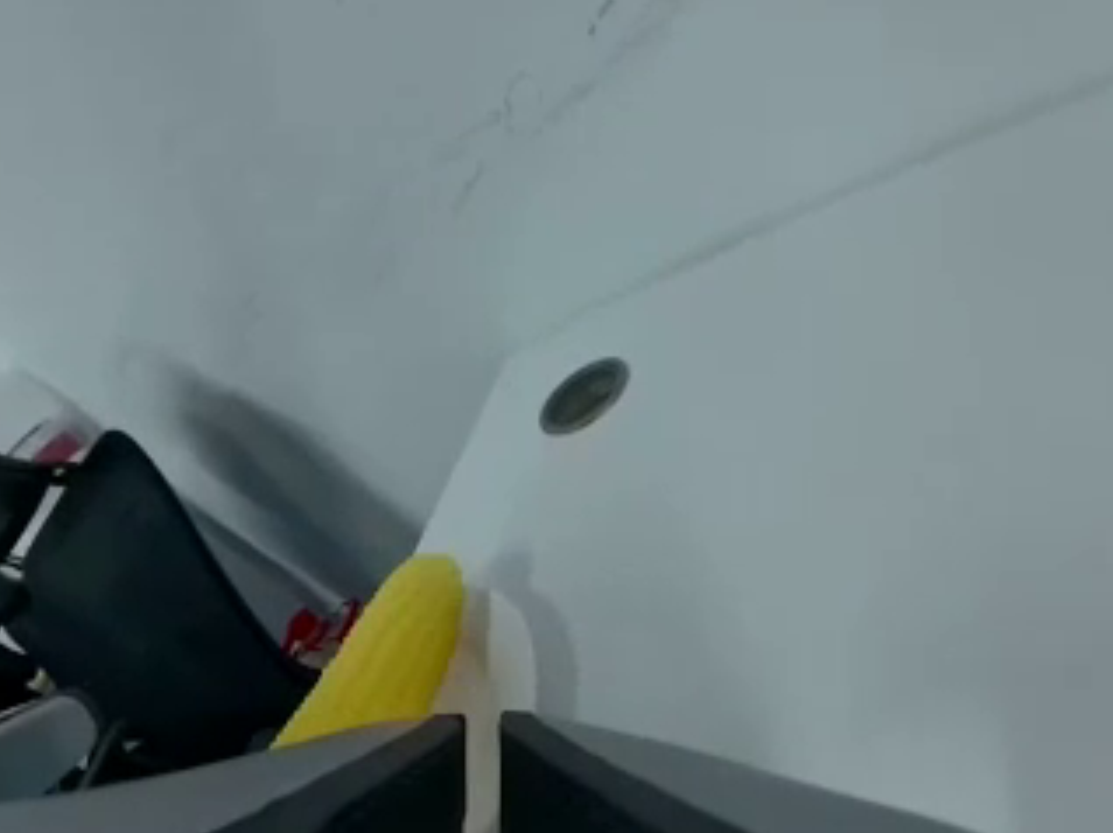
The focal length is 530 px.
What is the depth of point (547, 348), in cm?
45.0
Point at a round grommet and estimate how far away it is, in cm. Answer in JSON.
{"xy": [586, 400], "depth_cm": 34.7}
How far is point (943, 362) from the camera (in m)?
0.174
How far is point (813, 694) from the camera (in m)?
0.138
